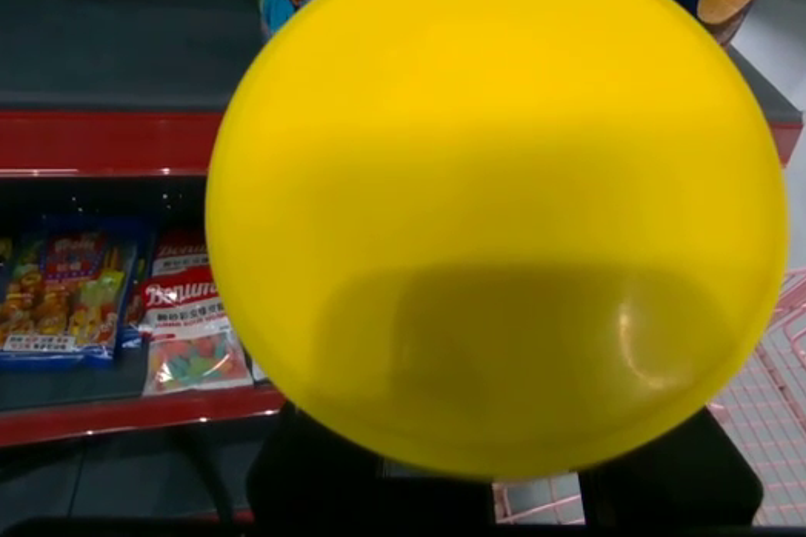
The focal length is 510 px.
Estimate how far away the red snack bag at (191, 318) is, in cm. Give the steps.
True size ≈ 16.6 cm
Edge pixels: (187, 269), (198, 389)
Size in pixels = sqrt((198 - 187)^2 + (389 - 269)^2) = 121 px
Depth = focal length * true size / size in pixels = 510 * 16.6 / 121 = 70.0 cm
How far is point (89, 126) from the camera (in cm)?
30.6
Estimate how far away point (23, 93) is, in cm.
30.5
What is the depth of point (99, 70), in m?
0.335
